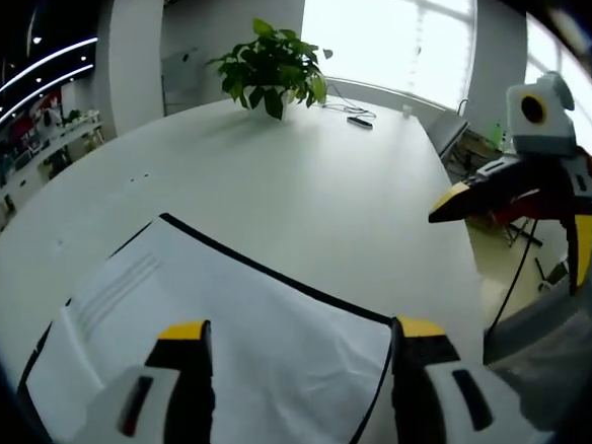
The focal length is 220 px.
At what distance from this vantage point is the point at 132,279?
0.171 meters

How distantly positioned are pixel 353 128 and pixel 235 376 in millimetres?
746

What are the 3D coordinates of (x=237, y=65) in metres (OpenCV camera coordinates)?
(-0.190, -0.502, 0.532)

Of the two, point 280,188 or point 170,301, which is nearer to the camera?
point 170,301

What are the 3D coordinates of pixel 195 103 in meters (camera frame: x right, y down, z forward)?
(-1.446, -1.683, 2.464)

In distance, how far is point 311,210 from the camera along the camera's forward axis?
0.955 ft

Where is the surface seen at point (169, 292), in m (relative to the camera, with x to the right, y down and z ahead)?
(-0.120, 0.066, 0.169)

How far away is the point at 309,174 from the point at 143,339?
34.2cm

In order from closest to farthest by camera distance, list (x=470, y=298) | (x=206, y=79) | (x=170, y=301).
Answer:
(x=170, y=301), (x=470, y=298), (x=206, y=79)

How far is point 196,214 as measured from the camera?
0.268 m

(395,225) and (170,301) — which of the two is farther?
(395,225)

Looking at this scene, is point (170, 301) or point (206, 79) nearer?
point (170, 301)

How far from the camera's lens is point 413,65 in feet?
4.595

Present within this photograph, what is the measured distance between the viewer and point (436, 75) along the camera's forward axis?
4.415ft

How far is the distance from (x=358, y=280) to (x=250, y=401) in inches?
6.01

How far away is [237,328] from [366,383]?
0.108m

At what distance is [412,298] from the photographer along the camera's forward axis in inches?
7.37

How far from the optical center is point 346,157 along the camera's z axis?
0.448 metres

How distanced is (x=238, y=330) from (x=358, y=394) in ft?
0.341

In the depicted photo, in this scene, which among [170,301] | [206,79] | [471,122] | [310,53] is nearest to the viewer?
[170,301]

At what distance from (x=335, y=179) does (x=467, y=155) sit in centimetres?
200.3

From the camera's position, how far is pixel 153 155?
432 millimetres

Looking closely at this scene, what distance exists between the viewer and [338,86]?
1796 millimetres
